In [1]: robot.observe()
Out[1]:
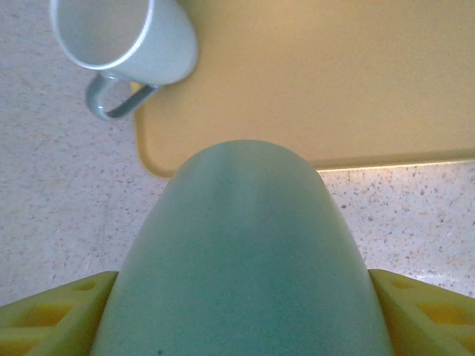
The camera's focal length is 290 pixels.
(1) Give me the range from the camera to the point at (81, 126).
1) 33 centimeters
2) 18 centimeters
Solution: 1
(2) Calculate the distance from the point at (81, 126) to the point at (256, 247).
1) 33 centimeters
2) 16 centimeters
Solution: 1
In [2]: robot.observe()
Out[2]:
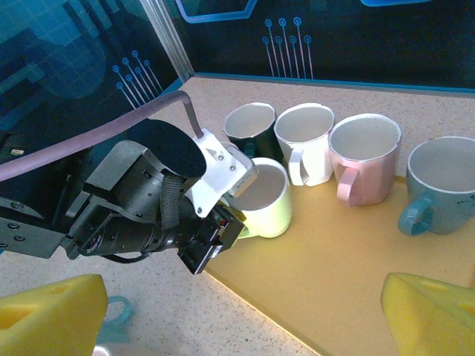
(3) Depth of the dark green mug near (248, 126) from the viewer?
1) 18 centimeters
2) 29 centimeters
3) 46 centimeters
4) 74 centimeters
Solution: 3
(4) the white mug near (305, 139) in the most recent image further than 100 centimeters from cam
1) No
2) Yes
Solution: 1
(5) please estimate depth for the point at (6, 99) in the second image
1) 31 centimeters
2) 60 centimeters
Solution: 2
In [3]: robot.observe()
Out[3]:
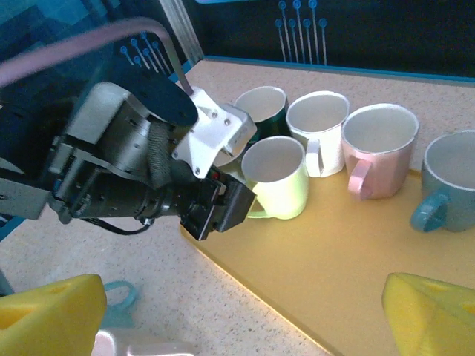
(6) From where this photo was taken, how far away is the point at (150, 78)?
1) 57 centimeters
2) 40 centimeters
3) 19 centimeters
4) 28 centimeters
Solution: 3
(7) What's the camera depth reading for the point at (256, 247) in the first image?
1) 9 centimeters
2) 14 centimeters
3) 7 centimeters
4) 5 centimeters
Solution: 3
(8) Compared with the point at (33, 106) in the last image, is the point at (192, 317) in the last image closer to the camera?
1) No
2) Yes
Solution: 1
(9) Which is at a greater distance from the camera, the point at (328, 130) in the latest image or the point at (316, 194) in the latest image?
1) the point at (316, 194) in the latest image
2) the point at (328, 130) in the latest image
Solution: 1
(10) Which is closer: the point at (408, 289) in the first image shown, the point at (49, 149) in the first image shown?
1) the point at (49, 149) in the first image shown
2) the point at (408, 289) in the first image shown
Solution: 2
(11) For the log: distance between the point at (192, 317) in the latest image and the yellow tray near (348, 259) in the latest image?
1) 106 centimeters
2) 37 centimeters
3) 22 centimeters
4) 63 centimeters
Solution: 3
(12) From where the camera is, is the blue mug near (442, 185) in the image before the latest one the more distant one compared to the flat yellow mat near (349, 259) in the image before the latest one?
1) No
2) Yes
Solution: 1
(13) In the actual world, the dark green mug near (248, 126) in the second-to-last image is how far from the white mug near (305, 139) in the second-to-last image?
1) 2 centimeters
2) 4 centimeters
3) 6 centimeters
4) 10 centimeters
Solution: 4
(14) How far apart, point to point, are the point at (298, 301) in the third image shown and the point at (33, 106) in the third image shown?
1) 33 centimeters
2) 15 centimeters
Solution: 1
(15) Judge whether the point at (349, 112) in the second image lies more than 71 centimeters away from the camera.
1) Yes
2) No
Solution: 2
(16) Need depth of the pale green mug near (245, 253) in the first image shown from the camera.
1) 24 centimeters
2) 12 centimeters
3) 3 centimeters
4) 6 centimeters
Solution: 4
